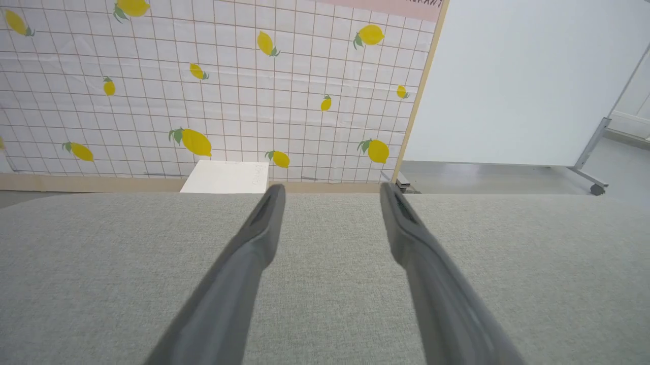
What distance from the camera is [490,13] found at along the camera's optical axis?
863 mm

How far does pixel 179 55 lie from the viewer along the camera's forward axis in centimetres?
64.1

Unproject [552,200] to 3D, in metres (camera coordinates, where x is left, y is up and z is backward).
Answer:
(-0.409, -0.049, -0.427)

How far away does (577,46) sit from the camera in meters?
0.968

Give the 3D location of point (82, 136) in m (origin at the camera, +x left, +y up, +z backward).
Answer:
(0.718, 0.109, -0.714)

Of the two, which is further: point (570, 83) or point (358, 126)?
point (570, 83)

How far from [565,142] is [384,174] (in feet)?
3.502

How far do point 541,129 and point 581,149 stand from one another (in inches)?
14.04

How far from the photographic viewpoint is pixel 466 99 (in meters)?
1.025

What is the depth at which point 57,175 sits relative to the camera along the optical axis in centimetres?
76.7

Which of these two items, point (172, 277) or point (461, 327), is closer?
point (461, 327)

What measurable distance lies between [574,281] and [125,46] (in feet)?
3.133

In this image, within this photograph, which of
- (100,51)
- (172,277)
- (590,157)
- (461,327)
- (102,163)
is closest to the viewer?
(461,327)

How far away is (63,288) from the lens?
191mm

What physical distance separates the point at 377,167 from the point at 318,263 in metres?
0.713

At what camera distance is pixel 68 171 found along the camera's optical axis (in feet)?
2.504

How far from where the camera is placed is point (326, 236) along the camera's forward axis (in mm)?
272

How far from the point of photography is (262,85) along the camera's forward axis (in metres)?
0.712

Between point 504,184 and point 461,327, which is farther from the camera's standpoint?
point 504,184

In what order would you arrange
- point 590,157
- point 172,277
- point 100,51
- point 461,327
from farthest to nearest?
point 590,157 → point 100,51 → point 172,277 → point 461,327

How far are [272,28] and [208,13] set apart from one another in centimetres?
15.6

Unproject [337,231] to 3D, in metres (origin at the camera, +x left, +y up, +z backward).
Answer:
(-0.016, -0.066, -0.284)

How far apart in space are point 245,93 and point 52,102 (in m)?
0.532
